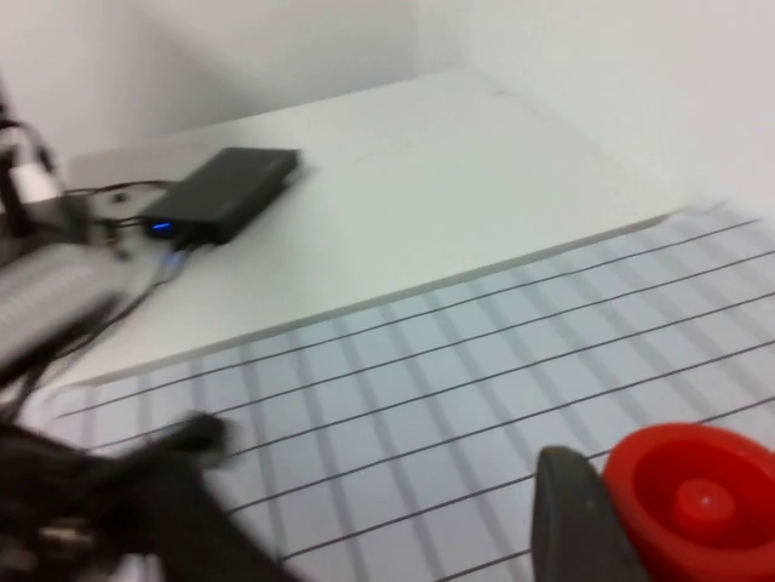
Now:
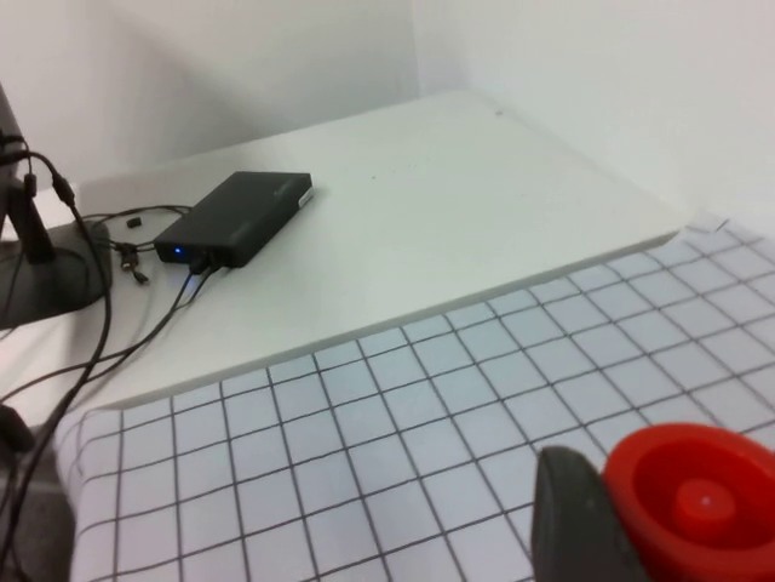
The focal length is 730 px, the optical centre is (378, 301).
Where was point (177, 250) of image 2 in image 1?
[160, 225]
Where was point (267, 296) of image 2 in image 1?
[249, 273]
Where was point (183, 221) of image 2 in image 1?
[168, 196]
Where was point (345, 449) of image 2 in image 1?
[317, 429]
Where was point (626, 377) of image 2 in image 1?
[613, 359]
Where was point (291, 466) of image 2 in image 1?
[259, 446]
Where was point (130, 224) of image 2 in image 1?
[115, 199]
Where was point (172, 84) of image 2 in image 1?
[164, 58]
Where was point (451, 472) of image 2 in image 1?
[424, 452]
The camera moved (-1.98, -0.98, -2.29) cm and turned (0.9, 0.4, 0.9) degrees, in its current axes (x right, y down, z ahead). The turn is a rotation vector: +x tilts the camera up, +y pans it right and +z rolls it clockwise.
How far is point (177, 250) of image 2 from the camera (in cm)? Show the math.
In image 1: (160, 225)
Lens distortion: small
Corrected for the turn = (160, 225) rotated by (-0.9, -0.4, -0.9) degrees = (154, 240)
Parallax in x = 154 - 177 = -23 px
Pixels from centre = 154 - 378 = -224 px
Depth = (focal length * move right - pixels from centre * move ahead) / parallax = (730 * (-1.98) - (-224) * (-2.29)) / (-23) = (-1445.4 - 512.96) / (-23) = -1958.36 / (-23) = 85.1 cm
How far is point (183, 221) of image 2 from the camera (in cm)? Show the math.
In image 1: (168, 196)
Lens distortion: small
Corrected for the turn = (168, 196) rotated by (-0.9, -0.4, -0.9) degrees = (161, 211)
Parallax in x = 161 - 183 = -22 px
Pixels from centre = 161 - 378 = -217 px
Depth = (focal length * move right - pixels from centre * move ahead) / parallax = (730 * (-1.98) - (-217) * (-2.29)) / (-22) = (-1445.4 - 496.93) / (-22) = -1942.33 / (-22) = 88.3 cm
